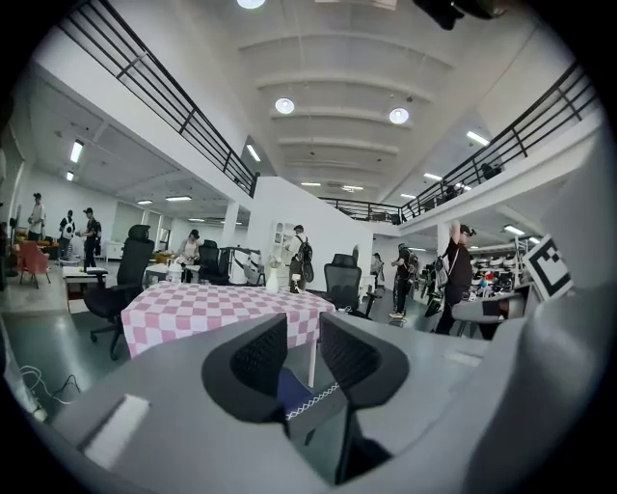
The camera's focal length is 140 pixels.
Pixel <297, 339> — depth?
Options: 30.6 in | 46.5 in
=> 30.6 in
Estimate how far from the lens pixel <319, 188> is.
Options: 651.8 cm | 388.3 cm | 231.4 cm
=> 651.8 cm
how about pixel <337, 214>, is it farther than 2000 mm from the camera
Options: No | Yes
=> Yes
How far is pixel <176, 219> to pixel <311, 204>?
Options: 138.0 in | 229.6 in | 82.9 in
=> 229.6 in
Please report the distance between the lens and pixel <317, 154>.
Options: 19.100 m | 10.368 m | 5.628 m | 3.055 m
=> 5.628 m
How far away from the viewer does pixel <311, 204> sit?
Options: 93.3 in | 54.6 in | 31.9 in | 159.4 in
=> 159.4 in
